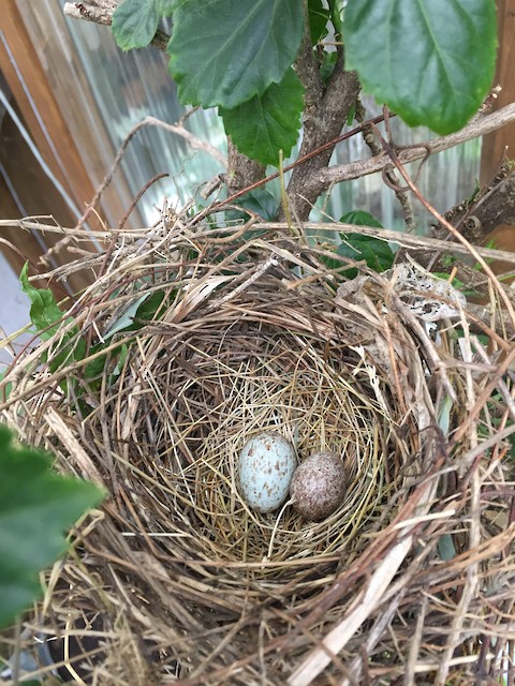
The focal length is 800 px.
The camera sees the egg at 266,471 at a depth of 250 mm.
The spot at pixel 224,364 is at a depth of 263 mm.
A string stretched from the spot at pixel 470,161 to the egg at 266,471 would measure 165 mm.
As the crow flies, the spot at pixel 224,364 to the spot at pixel 18,77 is 189 mm.
Relative to the camera, the spot at pixel 18,77 sits at a depth of 363 mm.
Between the spot at pixel 470,161 and the spot at pixel 112,371, the greater distance from the camera belongs to the spot at pixel 470,161.
